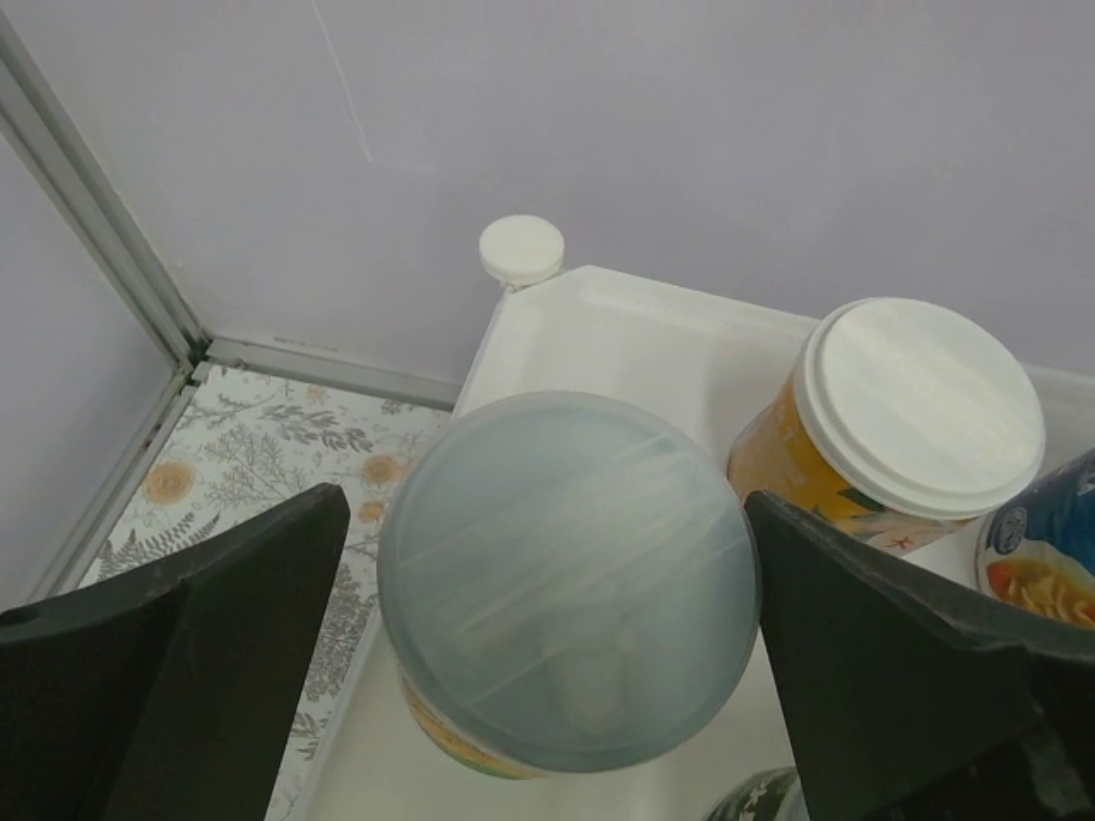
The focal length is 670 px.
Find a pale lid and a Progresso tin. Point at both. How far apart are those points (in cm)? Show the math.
Pale lid: pixel (917, 406), depth ≈ 17.2 cm
Progresso tin: pixel (1035, 548), depth ≈ 20.0 cm
Offset across the image ≈ 6.7 cm
Depth offset = 20.0 - 17.2 = 2.8 cm
Distance = √(offset across the image² + depth offset²) = √(6.7² + 2.8²) = 7.3 cm
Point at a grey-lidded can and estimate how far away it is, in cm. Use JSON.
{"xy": [770, 796], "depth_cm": 14.2}
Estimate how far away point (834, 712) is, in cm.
10.2
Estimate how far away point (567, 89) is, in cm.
36.3
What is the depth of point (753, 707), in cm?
19.9
